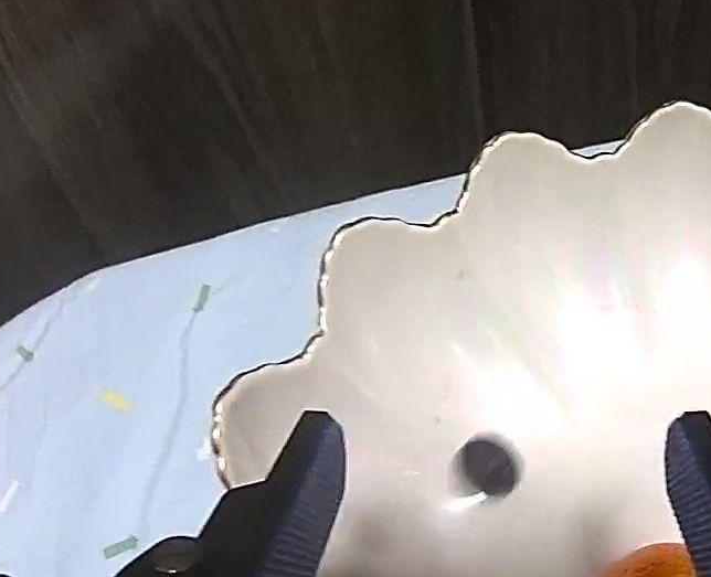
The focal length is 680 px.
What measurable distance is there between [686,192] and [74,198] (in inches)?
12.47

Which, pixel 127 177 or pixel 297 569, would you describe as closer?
pixel 297 569

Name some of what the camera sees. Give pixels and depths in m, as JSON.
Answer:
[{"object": "white scalloped bowl", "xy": [403, 264], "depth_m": 0.209}, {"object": "small dark berry", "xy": [486, 465], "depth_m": 0.212}, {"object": "light blue cloth", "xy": [72, 407], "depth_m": 0.272}]

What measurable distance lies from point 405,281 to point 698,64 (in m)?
0.294

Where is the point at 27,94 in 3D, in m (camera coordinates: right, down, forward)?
(-0.175, -0.095, 0.315)

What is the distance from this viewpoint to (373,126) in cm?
50.4

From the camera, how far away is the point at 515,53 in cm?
50.3

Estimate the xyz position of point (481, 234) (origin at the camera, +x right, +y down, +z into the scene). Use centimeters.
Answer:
(4.0, -1.7, 21.6)

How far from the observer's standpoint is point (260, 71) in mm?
410

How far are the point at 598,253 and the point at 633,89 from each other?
10.61 inches

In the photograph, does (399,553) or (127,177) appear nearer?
(399,553)

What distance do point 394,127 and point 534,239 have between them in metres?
0.323

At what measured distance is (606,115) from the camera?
468 mm

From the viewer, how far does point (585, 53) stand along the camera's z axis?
444 mm

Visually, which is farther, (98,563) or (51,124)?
(51,124)

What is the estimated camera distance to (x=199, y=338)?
282 mm

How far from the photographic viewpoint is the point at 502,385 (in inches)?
8.65

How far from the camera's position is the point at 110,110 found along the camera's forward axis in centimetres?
35.5
